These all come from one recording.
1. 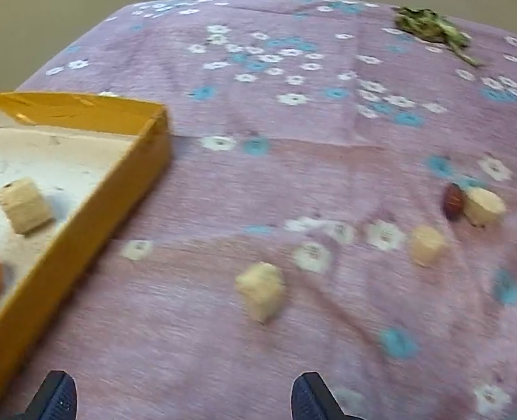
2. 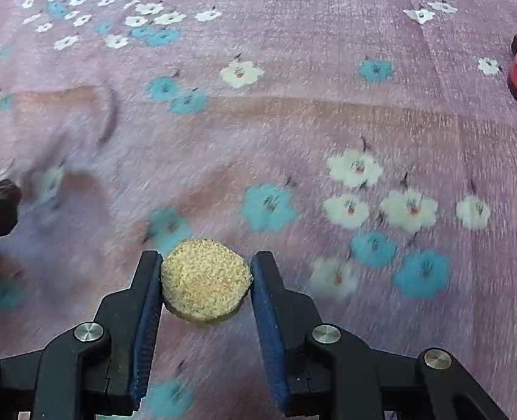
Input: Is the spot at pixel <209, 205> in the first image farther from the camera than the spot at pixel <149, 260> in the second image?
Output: Yes
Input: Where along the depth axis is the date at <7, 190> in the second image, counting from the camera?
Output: 5.9 inches
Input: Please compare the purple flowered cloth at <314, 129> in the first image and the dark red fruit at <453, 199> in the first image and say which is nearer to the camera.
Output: The dark red fruit
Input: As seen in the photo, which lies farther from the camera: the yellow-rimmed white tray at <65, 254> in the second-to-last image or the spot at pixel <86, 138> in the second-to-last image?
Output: The spot at pixel <86, 138> in the second-to-last image
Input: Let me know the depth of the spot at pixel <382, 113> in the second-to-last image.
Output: 13.0 inches
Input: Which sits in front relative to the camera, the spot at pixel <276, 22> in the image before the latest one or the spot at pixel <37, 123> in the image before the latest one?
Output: The spot at pixel <37, 123> in the image before the latest one
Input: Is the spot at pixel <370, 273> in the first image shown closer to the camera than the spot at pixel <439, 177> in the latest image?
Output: No
